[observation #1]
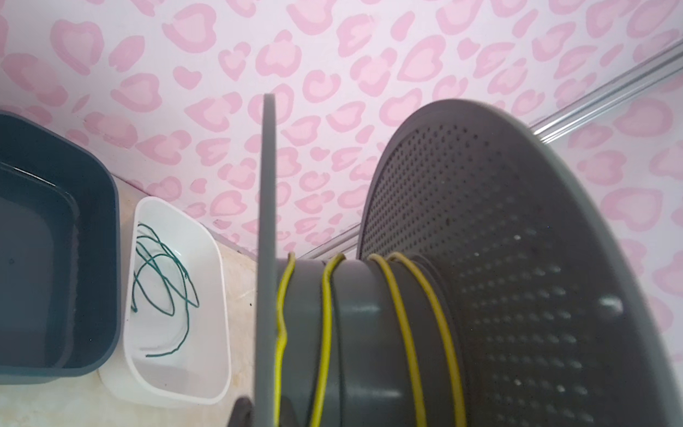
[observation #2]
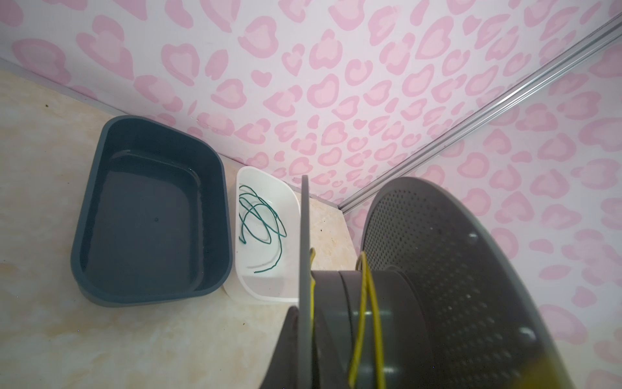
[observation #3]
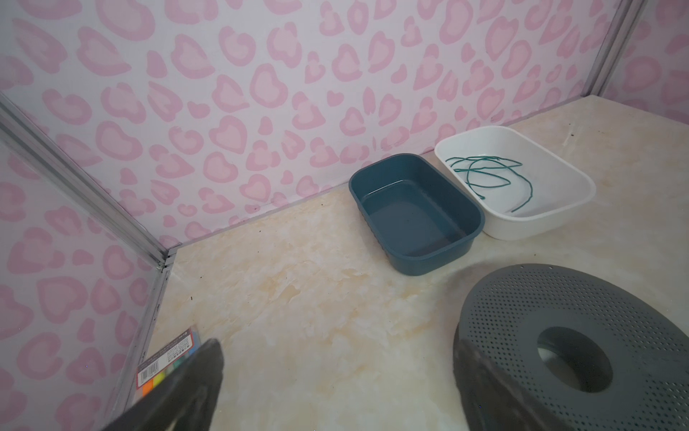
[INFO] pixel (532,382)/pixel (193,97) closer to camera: Pixel (532,382).
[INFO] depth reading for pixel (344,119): 53.7 centimetres.
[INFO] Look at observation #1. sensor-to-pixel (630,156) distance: 75.0 centimetres.
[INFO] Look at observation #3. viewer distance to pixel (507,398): 6.5 centimetres.
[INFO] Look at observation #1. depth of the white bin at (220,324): 48.3 centimetres.
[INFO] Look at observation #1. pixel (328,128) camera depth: 62.0 centimetres.
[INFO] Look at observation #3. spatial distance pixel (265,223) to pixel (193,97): 27.3 centimetres.
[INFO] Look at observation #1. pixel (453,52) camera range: 60.2 centimetres.
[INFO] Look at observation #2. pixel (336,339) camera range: 9.6 centimetres.
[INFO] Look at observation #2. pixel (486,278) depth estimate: 7.5 centimetres.
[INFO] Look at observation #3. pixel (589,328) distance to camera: 24.5 centimetres.
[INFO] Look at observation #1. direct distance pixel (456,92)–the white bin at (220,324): 51.6 centimetres.
